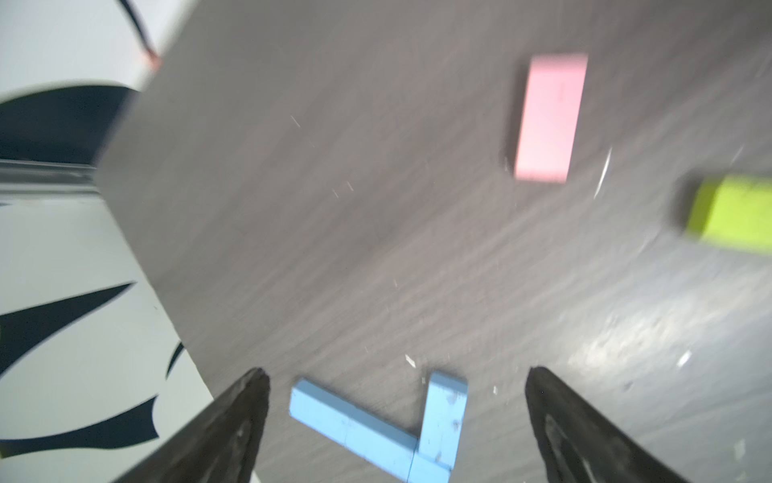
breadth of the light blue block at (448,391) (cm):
3
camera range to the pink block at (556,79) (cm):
15
